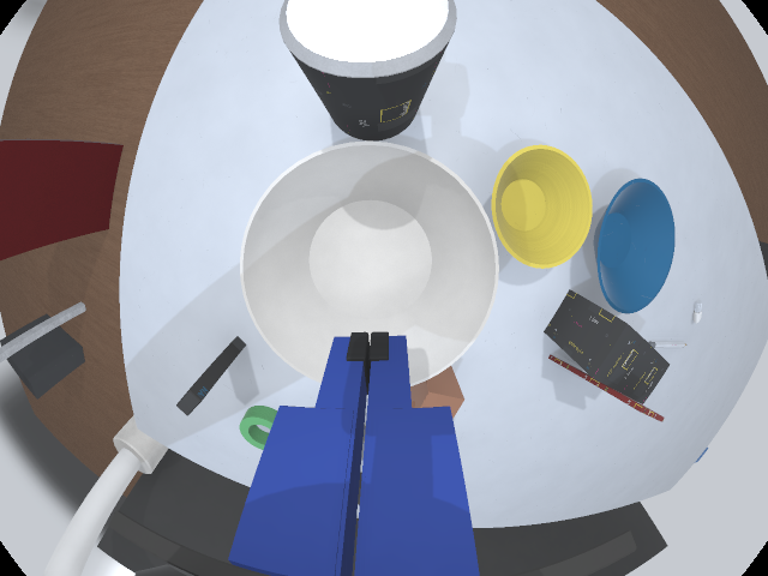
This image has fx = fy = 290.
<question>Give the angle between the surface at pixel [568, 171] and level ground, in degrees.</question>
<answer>61°</answer>
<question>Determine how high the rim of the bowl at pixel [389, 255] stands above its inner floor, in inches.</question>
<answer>2.0 inches</answer>
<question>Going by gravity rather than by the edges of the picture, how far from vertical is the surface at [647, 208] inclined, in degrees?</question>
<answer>38°</answer>
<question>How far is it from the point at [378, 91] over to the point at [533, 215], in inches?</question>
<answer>6.4 inches</answer>
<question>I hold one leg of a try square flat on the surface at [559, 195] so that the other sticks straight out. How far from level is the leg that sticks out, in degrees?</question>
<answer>30°</answer>
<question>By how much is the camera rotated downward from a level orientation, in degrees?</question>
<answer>72°</answer>
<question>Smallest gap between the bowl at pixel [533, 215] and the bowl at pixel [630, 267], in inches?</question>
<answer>0.5 inches</answer>
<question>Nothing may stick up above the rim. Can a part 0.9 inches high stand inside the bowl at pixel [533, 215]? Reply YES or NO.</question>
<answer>YES</answer>
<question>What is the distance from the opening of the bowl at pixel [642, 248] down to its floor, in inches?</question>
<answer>1.5 inches</answer>
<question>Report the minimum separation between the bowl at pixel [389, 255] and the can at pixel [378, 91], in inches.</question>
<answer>0.4 inches</answer>
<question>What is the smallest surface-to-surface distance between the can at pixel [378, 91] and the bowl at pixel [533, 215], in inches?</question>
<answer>2.5 inches</answer>
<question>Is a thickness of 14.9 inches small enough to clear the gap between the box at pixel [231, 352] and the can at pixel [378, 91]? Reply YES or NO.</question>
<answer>NO</answer>
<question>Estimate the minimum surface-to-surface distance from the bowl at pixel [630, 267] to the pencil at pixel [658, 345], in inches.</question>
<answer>4.4 inches</answer>
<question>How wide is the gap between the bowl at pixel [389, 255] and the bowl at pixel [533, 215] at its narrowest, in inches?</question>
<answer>0.6 inches</answer>
